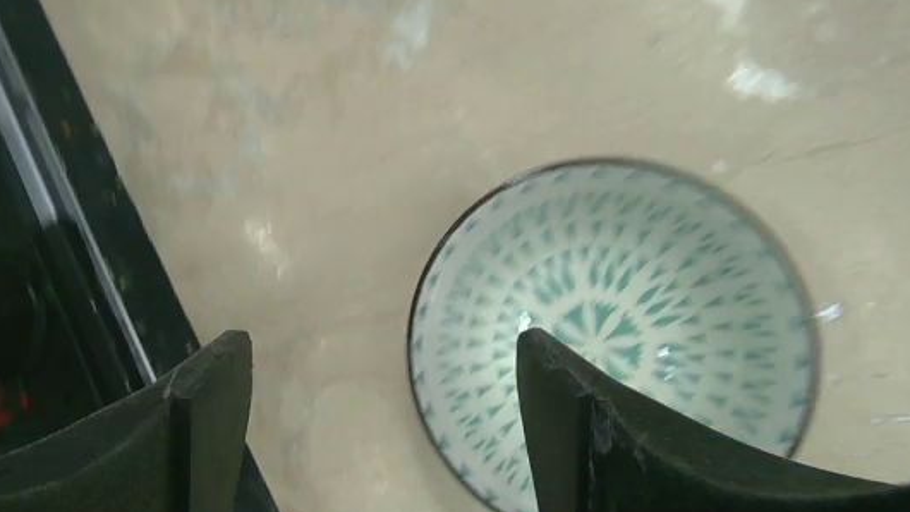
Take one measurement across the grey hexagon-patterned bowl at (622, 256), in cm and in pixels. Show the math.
True size ≈ 11.2 cm
Opposite edges: (412, 389), (795, 271)
Size in the image = √((795 - 412)² + (389 - 271)²) = 401 px
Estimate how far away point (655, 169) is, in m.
0.20
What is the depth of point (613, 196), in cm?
21.1
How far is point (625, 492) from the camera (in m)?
0.08
